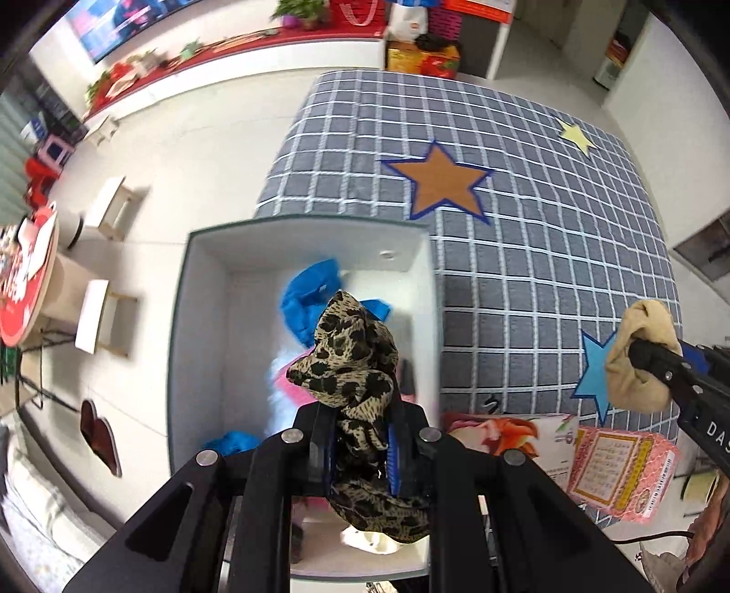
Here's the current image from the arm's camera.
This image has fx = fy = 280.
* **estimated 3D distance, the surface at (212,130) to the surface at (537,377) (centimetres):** 168.2
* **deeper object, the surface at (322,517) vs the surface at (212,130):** surface at (212,130)
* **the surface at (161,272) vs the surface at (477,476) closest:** surface at (477,476)
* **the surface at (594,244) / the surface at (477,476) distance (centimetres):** 43.0
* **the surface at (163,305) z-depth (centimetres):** 89.7
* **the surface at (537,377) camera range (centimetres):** 26.8
